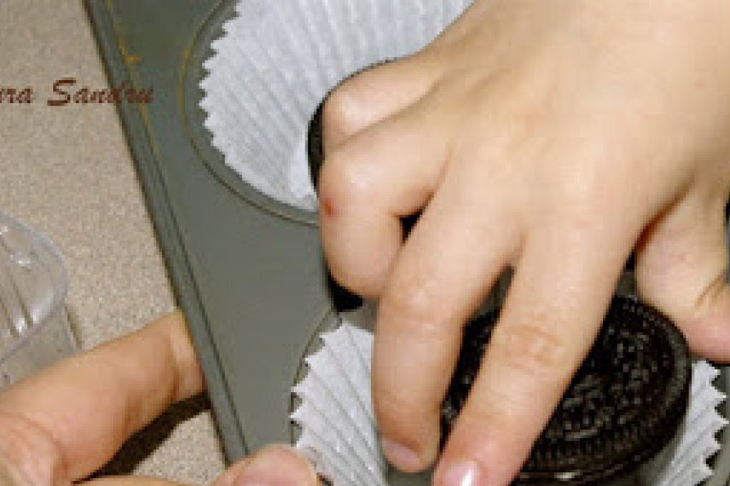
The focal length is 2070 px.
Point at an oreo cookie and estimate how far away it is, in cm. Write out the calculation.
Position in the image: (597, 401)
Edge pixels: (445, 436), (689, 368)
Apparent span = √((689 - 445)² + (436 - 368)²) = 253 px
Physical span ≈ 4.2 cm
Depth = focal length · physical span / apparent span = 2070 · 4.2 / 253 = 34.4 cm
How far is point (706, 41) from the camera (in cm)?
34.0
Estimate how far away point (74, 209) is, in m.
0.436
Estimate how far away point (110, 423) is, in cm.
38.0
